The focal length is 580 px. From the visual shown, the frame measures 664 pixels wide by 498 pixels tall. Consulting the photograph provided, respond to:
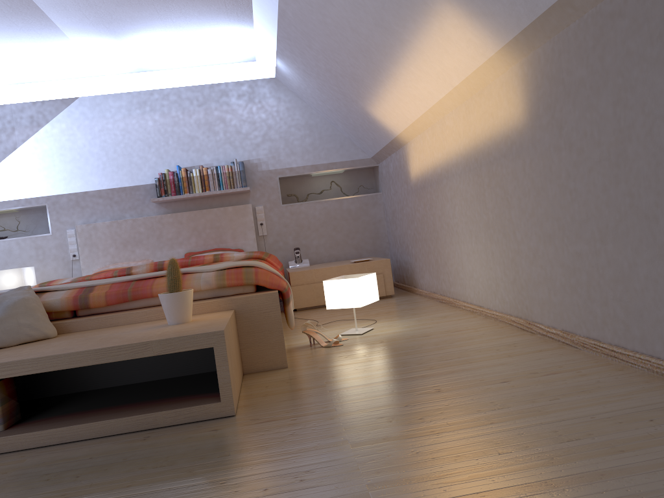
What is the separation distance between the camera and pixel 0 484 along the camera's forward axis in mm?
1646

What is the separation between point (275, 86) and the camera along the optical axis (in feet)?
18.6

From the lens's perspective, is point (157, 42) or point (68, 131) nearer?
point (157, 42)

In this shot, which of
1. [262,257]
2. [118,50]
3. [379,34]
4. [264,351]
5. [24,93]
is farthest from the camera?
[24,93]

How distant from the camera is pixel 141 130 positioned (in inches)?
218

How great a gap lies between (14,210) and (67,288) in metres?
3.44

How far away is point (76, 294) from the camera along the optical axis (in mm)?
2700

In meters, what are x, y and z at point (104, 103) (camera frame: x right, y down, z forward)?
(-2.17, -1.39, 5.49)

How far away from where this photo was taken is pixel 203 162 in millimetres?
5602

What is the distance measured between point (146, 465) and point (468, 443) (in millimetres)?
906

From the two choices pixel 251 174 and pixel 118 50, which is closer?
pixel 118 50

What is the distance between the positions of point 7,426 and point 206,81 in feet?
13.8

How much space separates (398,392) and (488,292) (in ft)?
4.67

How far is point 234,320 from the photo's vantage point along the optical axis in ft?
8.39

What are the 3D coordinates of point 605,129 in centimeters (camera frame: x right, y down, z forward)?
(95, -41, 199)

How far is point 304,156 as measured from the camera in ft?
18.7

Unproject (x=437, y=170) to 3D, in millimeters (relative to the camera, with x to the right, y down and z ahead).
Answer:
(717, -536, 3915)

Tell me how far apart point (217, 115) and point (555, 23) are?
3.99 meters

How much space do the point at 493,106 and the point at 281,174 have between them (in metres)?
3.10

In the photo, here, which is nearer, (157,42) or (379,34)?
(379,34)

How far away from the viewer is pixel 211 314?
2.55 m

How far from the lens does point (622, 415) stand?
1548 millimetres

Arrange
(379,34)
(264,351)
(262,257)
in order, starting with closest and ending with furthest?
1. (264,351)
2. (379,34)
3. (262,257)
